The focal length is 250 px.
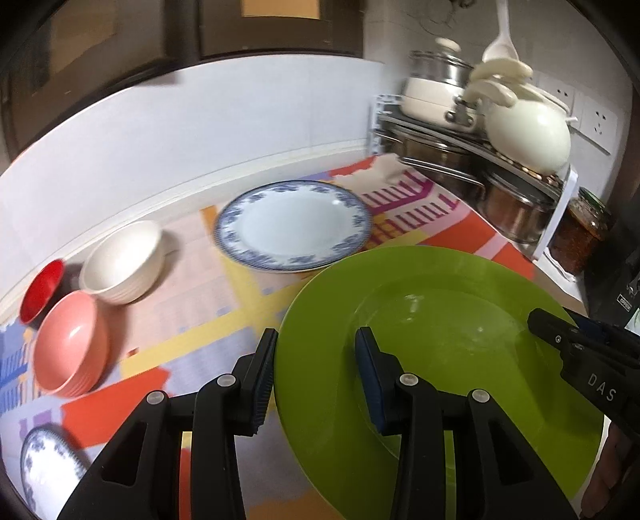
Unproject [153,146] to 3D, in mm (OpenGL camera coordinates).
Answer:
(-239, 183, -264)

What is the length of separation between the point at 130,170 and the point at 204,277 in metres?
0.212

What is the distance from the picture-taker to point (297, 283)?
263 mm

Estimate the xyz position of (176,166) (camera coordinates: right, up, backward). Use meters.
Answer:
(-0.215, 0.162, -0.306)

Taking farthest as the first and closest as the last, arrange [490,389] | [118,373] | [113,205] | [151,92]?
[113,205], [151,92], [118,373], [490,389]

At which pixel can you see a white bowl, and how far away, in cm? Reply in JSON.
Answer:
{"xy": [120, 262], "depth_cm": 26.8}

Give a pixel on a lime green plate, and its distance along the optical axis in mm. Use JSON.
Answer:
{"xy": [440, 344], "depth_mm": 132}

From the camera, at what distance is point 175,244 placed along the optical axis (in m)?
0.310

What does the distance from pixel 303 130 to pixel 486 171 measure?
0.327 meters

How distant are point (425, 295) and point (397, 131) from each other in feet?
1.194

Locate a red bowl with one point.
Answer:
[42, 290]

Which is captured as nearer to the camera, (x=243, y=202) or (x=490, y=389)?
(x=490, y=389)

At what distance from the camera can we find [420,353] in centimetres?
12.9

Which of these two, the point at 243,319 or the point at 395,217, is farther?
the point at 395,217

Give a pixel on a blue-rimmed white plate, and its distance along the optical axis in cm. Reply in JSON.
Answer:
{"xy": [292, 226], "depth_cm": 32.9}

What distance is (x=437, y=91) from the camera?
29.2 centimetres

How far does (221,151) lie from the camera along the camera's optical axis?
1.102ft

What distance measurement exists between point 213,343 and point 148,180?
274 mm

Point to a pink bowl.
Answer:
(70, 344)

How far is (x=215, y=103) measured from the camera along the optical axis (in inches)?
10.94

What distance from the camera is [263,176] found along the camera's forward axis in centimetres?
39.0

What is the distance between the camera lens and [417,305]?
148 mm
